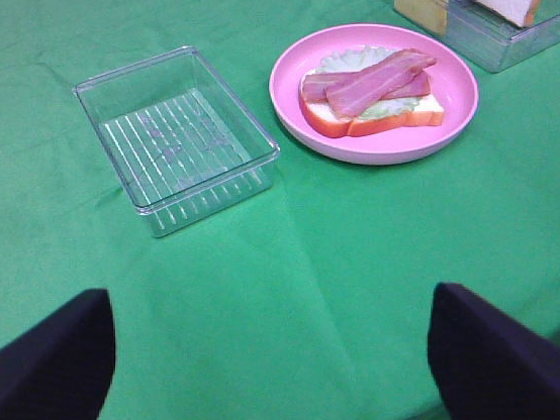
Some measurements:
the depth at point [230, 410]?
about 34.6 cm

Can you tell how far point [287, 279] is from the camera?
about 40.8 cm

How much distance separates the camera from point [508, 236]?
about 43.1 cm

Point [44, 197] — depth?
about 46.5 cm

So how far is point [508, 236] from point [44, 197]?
about 41.6 cm

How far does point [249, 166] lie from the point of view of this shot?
about 42.3 cm

